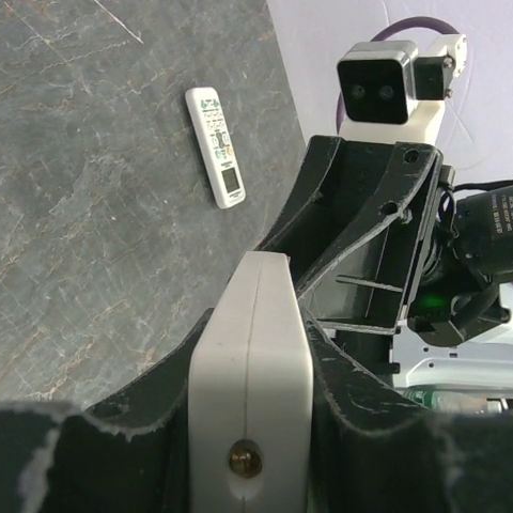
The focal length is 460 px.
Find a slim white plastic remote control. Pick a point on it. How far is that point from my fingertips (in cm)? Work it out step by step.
Where the fingertips would meet: pixel (256, 315), depth ≈ 14.9 cm
Slim white plastic remote control: pixel (206, 112), depth ≈ 49.8 cm
Ahead = object depth - fingertip depth = 49.8 - 14.9 = 34.9 cm
Right of the fingertips ≈ -5.9 cm
Down from the fingertips ≈ -17.5 cm
Total distance = sqrt(ahead^2 + right^2 + down^2) = sqrt(34.9^2 + (-5.9)^2 + (-17.5)^2) = 39.5 cm
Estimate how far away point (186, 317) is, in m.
0.458
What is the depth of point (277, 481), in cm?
7.1
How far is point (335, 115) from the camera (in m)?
0.779
